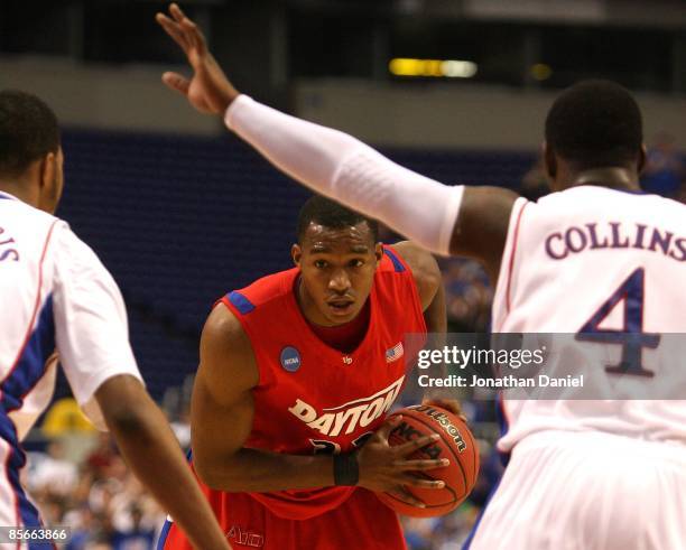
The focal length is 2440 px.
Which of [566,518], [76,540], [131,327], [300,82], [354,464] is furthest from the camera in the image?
[300,82]

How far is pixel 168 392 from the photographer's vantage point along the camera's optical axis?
2689 cm

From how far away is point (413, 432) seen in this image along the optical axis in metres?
8.54

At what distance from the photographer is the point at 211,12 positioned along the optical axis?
35750 millimetres

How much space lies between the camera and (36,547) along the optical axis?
5.53 m

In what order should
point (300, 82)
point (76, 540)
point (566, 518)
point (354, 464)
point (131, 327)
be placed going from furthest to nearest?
point (300, 82) → point (131, 327) → point (76, 540) → point (354, 464) → point (566, 518)

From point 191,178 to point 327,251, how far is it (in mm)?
25175

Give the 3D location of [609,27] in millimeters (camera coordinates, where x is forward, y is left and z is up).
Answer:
(38750, -4227, 3934)

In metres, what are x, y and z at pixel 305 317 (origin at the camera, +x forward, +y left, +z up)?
(8.69, 0.13, -0.15)

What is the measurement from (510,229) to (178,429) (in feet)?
53.4

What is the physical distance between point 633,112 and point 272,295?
3.13 meters

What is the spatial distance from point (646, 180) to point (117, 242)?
6.92 meters

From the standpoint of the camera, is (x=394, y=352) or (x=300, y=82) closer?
(x=394, y=352)

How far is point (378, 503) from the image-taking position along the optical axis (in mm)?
9289

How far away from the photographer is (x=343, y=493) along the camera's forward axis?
909 centimetres

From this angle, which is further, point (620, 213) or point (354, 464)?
point (354, 464)

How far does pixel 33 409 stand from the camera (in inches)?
228

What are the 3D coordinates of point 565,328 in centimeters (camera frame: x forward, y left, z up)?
(552, -50, -12)

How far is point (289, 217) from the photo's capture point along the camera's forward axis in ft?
111

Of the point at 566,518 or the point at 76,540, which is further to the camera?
the point at 76,540

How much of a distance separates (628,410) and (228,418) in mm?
3095

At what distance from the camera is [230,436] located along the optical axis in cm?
845

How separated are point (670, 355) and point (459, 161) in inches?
1175
